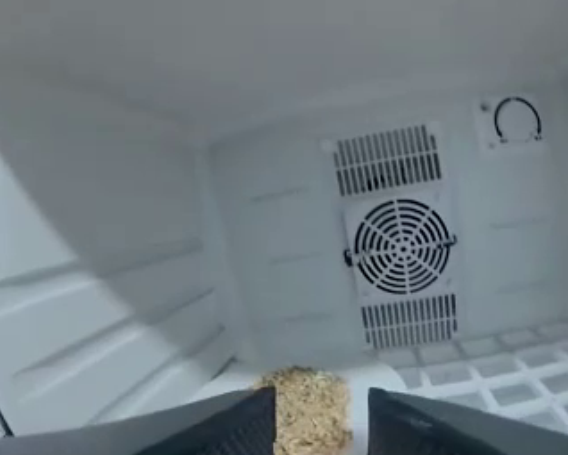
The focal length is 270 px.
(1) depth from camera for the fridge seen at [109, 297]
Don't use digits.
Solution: One hundred forty-seven millimetres
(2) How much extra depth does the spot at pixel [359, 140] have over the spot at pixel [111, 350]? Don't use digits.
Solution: Seventy-eight millimetres
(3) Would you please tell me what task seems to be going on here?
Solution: The gripper seems to be putting a tan, crumbly-looking item into a fridge or taking it out.
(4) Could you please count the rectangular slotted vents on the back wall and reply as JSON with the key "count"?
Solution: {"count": 2}
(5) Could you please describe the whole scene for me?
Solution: The view shows the pale interior of what looks like a fridge, with ridged side walls and a round fan grille on the back wall. A white grid-like shelf is at the lower right. Dark gripper fingers are at the bottom edge, with a tan, crumbly-looking item between them.
